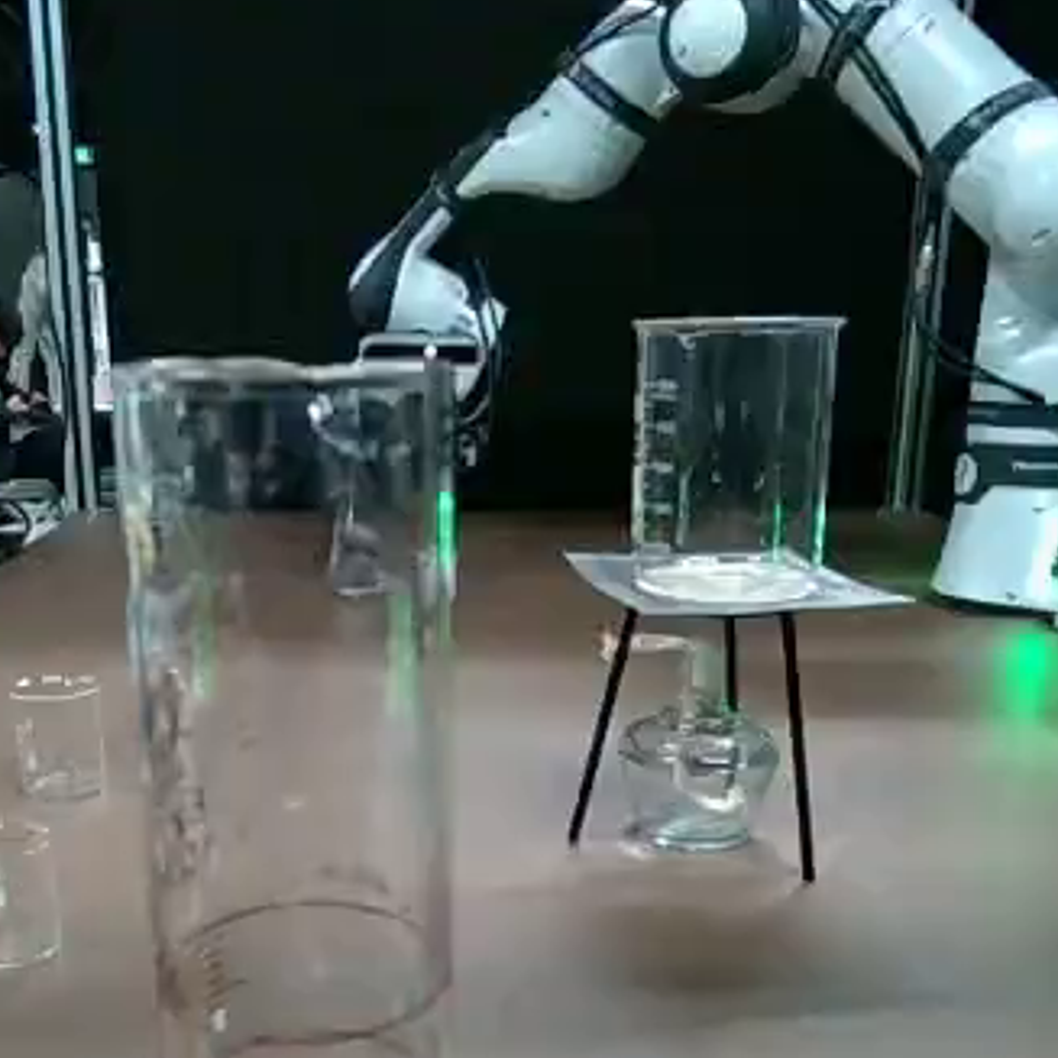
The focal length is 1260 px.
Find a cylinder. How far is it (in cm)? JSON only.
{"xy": [289, 668], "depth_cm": 12.0}
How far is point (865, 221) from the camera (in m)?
1.634
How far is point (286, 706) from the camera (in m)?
0.121
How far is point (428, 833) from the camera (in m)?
0.128
